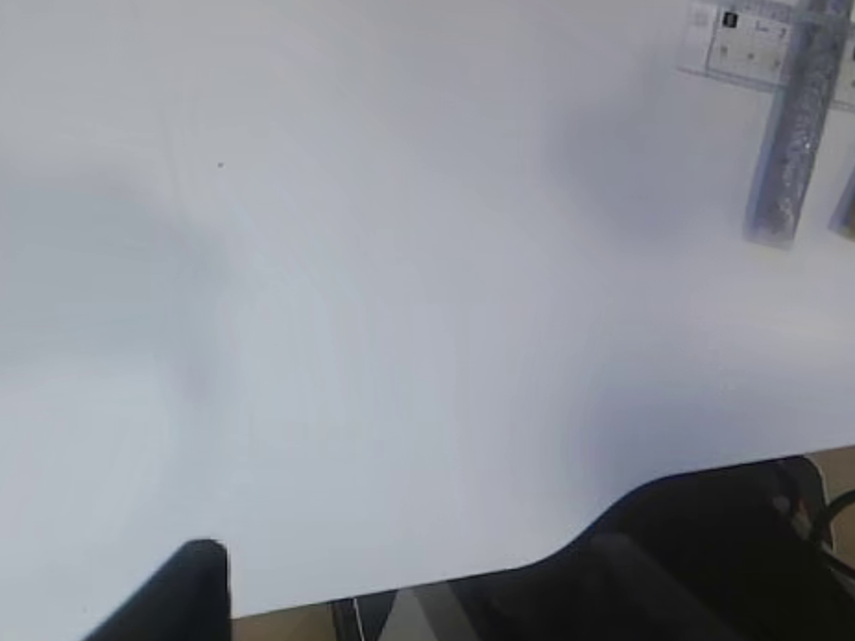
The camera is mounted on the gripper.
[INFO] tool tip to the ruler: 291 mm.
